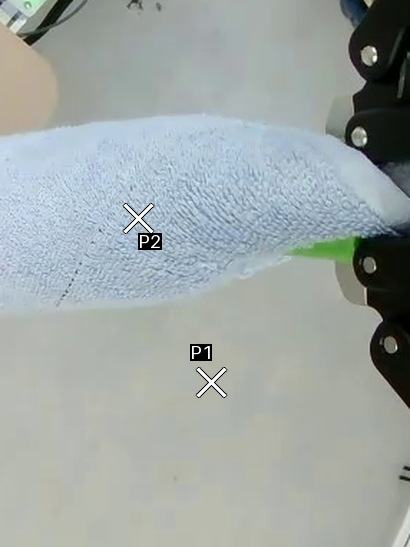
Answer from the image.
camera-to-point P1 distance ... 6.0 ft.
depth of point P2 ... 0.4 ft.
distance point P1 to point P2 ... 5.7 ft.
